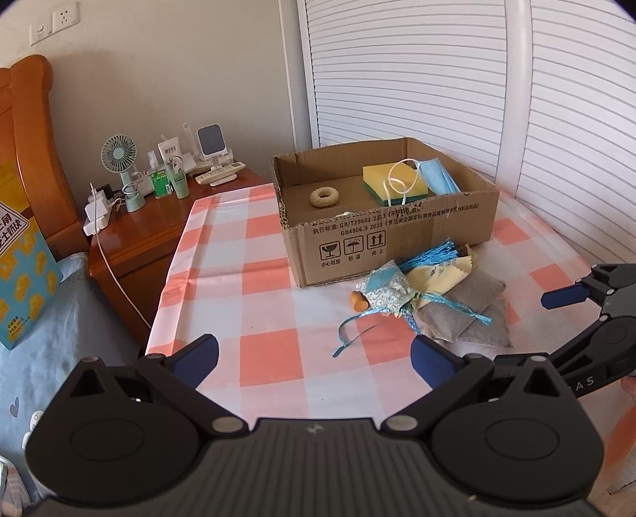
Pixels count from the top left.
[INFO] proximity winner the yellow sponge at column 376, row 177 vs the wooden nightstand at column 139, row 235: yellow sponge
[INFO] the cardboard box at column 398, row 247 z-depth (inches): 11.9
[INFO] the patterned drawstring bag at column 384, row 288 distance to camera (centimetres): 26.0
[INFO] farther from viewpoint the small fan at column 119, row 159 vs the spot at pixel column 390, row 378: small fan at column 119, row 159
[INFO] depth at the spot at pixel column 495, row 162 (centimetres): 50.2
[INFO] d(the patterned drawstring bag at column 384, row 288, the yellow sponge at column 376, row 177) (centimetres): 21.0
